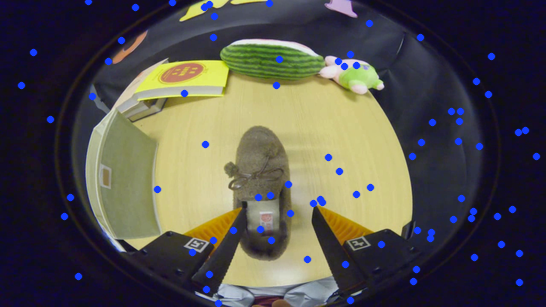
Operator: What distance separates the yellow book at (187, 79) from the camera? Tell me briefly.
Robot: Approximately 23.8 cm.
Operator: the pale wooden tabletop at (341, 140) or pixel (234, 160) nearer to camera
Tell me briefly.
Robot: That's pixel (234, 160).
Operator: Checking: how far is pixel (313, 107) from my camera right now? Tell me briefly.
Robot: Approximately 31.5 cm.
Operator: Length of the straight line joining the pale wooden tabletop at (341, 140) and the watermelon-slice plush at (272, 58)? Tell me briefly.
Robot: Roughly 27.0 cm in a straight line.
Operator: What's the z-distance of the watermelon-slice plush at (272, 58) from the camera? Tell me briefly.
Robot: 23.6 cm from the camera.
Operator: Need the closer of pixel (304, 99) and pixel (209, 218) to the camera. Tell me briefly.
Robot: Pixel (209, 218) is closer.
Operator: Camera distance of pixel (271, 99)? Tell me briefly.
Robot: About 31.7 cm from the camera.
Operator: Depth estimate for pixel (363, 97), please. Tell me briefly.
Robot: About 36.2 cm from the camera.
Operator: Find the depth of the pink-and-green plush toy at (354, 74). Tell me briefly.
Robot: Somewhere near 25.8 cm.
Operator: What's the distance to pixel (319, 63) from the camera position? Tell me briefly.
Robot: Estimated at 26.3 cm.
